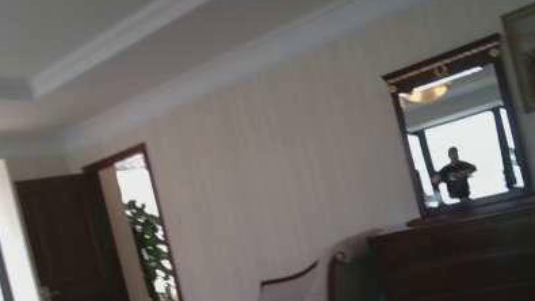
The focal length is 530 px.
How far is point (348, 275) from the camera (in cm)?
342.2
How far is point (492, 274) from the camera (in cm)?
300.7
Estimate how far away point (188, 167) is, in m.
4.73
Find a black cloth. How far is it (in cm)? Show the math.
Pixel: (451, 175)
Endpoints: (451, 197), (459, 161)
Apparent span = sqrt((459 - 451)**2 + (197 - 161)**2) = 37 px
True span ~ 23.7 cm
Depth = focal length * true span / apparent span = 530 * 23.7 / 37 = 339.5 cm
